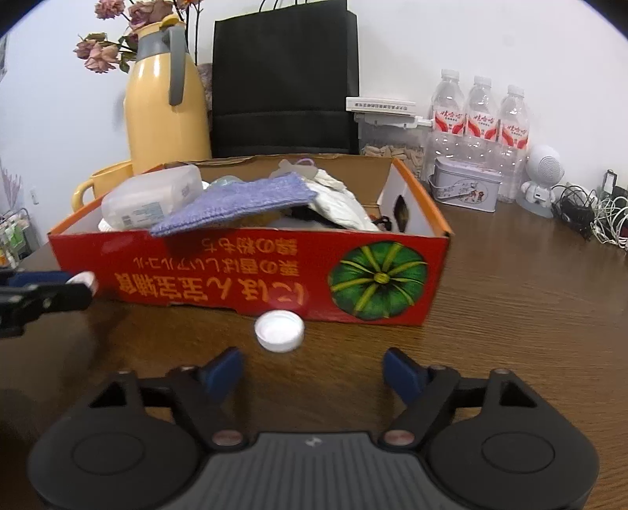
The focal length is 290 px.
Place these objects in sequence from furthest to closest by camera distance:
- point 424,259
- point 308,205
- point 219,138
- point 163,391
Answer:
point 219,138
point 308,205
point 424,259
point 163,391

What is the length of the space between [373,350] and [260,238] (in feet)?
0.318

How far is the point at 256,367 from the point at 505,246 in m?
0.314

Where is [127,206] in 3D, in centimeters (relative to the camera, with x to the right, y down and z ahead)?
(-16.0, -6.6, 20.7)

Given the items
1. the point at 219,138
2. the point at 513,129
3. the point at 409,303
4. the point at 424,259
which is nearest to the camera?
the point at 424,259

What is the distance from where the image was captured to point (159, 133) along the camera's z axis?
34.2 cm

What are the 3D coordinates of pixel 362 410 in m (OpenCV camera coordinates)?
(0.025, 0.067, 0.143)

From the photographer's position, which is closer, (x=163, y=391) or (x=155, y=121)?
(x=163, y=391)

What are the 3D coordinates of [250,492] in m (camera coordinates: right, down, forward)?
(-0.011, 0.036, 0.040)

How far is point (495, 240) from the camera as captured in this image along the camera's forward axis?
313 millimetres

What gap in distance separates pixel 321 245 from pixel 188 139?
34.6 centimetres

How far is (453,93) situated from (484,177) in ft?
0.568

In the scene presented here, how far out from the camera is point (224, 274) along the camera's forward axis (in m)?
0.181

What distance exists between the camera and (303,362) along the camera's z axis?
171 millimetres

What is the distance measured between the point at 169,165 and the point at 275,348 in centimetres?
33.7

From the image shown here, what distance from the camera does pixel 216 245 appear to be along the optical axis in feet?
0.547

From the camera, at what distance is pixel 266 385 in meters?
0.156

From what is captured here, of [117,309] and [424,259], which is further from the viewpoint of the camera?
[117,309]

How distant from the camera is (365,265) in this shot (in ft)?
0.543

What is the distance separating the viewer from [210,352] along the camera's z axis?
17.4cm

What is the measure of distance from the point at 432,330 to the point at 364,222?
0.319ft

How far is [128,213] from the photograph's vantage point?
21.0 cm

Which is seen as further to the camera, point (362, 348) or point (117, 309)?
point (117, 309)
